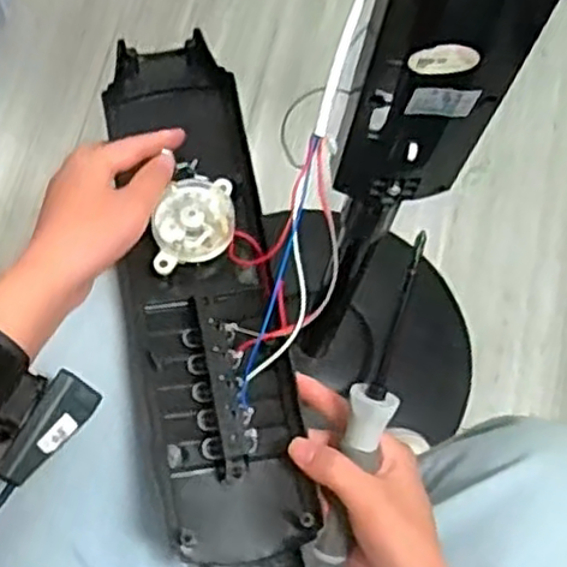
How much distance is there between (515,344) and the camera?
117.4 centimetres

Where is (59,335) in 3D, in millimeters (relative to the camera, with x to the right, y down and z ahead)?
(-143, 33, 499)

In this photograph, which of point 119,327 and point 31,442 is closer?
point 31,442

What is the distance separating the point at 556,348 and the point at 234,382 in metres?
0.797

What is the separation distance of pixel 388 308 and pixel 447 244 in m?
0.220

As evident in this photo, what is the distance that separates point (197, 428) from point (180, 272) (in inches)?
4.09

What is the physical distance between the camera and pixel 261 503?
1.534 feet

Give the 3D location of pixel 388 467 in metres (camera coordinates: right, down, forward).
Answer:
(0.060, 0.108, 0.475)

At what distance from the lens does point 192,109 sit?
1.827ft

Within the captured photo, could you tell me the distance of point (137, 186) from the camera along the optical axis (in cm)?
47.7

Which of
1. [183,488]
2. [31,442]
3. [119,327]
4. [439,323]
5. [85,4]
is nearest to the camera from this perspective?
[31,442]

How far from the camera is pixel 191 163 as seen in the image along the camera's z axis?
552mm

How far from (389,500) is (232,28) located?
3.374ft

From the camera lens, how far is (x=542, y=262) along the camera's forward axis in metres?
1.225

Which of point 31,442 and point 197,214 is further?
point 197,214

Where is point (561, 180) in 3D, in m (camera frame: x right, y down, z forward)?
(0.410, -0.150, 1.293)

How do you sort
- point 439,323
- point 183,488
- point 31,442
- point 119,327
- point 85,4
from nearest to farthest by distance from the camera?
point 31,442
point 183,488
point 119,327
point 439,323
point 85,4

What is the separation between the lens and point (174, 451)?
18.66 inches

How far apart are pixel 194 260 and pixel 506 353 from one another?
30.45 inches

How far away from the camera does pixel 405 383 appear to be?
106.9 centimetres

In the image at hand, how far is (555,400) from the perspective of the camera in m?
1.124

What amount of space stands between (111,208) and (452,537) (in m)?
0.296

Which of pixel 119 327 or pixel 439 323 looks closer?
pixel 119 327
